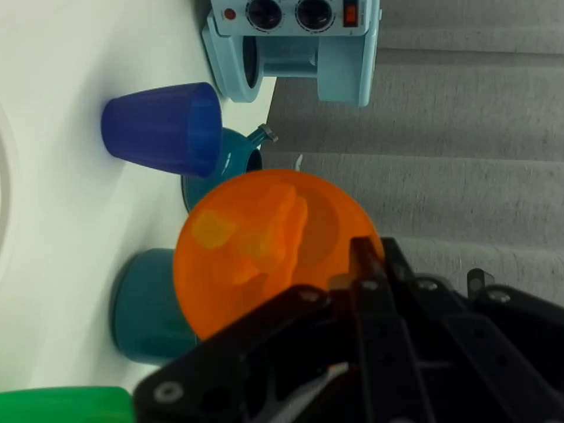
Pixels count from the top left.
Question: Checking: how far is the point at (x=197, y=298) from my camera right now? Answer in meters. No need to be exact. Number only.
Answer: 0.17

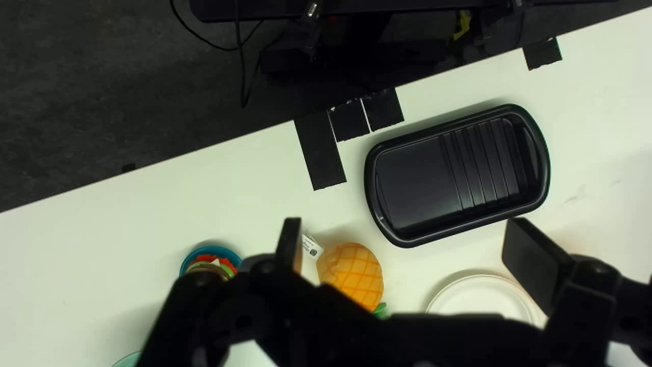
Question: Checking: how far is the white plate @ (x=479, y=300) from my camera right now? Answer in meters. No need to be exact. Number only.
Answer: 0.56

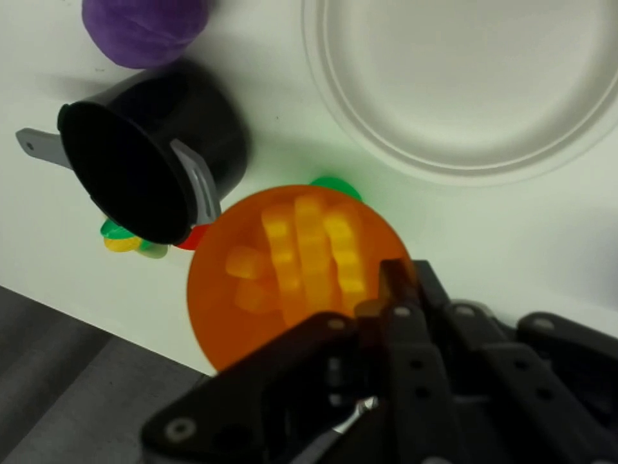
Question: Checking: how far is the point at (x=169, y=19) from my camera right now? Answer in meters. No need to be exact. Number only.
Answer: 0.28

